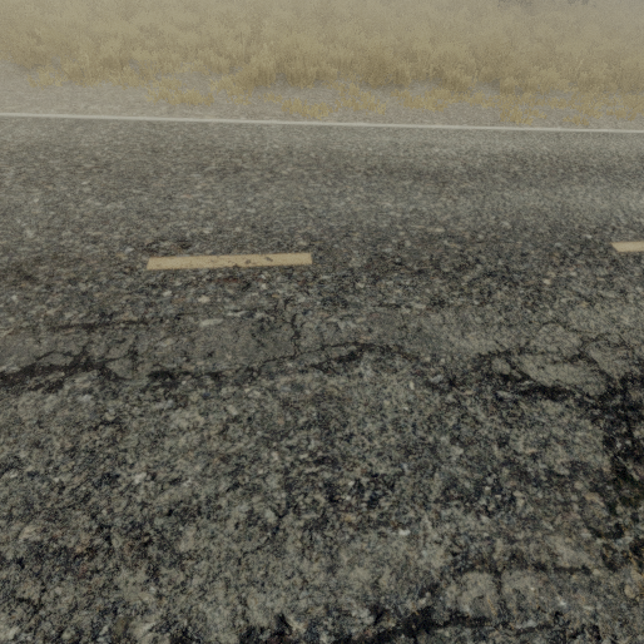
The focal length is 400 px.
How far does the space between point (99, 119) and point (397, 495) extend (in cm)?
655

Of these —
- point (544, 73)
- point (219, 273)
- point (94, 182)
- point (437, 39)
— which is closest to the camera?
point (219, 273)

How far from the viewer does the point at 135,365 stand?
119 inches

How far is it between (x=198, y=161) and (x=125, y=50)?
4.30 m

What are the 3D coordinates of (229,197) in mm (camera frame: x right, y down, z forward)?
(-1029, -1400, 4712)

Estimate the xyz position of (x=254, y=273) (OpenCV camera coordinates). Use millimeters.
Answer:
(-609, -435, 3796)

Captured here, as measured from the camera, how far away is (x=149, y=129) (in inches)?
235

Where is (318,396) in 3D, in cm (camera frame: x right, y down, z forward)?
(-1, 55, 292)

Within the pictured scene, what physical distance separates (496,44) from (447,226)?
8143 mm

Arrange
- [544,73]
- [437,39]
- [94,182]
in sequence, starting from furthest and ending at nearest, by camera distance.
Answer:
[437,39]
[544,73]
[94,182]

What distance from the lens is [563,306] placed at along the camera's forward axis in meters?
3.72

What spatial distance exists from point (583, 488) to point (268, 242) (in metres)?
3.39

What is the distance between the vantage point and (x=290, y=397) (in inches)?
114

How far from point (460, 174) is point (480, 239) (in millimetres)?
1575

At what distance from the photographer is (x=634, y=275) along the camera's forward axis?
4.12 metres

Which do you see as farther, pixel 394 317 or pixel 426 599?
pixel 394 317

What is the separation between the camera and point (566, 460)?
267 cm

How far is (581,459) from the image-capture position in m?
2.68

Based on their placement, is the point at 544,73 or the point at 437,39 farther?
the point at 437,39

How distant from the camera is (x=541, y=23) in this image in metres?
13.2

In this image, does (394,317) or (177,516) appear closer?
(177,516)

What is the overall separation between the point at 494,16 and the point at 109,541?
1664 centimetres

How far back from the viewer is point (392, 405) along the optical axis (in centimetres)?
290
